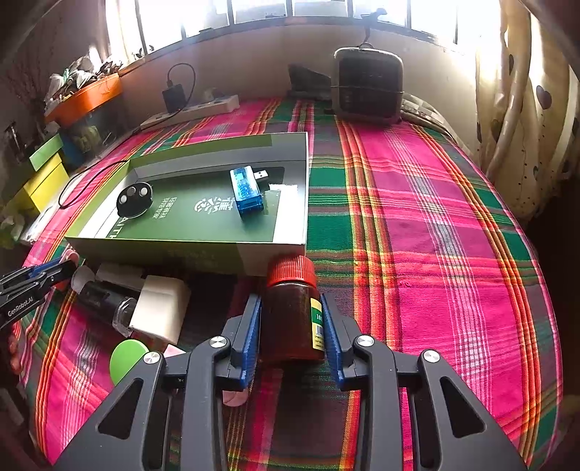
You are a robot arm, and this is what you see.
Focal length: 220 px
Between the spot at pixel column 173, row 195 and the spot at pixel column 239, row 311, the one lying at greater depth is the spot at pixel column 173, row 195.
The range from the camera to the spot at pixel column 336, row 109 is 32 centimetres.
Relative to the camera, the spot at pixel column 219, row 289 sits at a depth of 14 centimetres.
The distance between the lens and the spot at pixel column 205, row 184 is 22 centimetres.
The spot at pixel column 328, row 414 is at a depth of 9 centimetres.
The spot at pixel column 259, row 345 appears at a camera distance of 10 centimetres.
